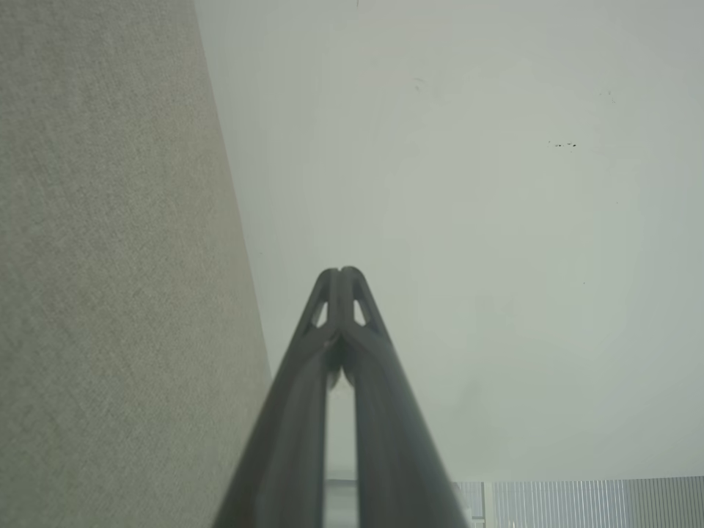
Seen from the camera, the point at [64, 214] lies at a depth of 17 centimetres.
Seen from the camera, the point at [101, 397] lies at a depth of 19 centimetres.
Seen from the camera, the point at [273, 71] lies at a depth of 53 centimetres.
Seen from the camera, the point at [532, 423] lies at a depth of 99 centimetres.
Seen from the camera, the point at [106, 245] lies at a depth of 20 centimetres.
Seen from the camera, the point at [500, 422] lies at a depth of 103 centimetres.
